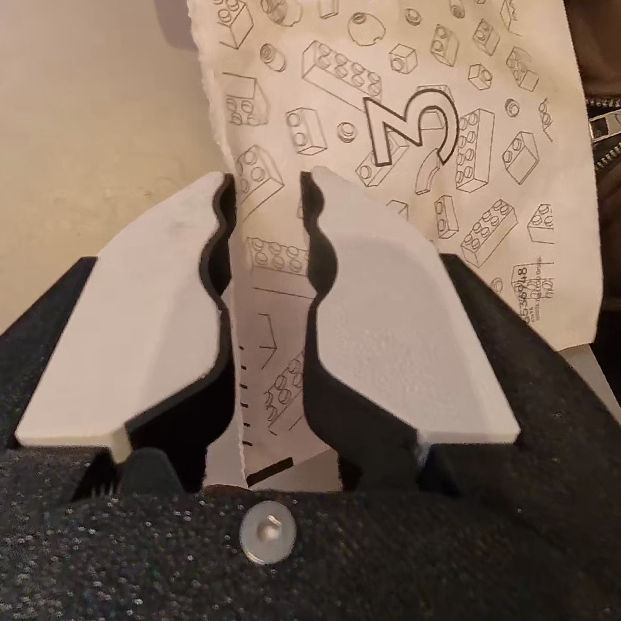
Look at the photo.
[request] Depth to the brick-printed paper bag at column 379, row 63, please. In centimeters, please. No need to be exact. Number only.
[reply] 15
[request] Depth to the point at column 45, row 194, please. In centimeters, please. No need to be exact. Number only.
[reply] 18
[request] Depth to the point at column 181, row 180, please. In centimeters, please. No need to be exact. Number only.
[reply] 19
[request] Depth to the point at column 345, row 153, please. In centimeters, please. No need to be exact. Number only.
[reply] 15
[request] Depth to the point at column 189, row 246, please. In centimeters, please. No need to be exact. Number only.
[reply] 9
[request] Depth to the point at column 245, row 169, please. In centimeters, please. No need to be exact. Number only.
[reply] 13
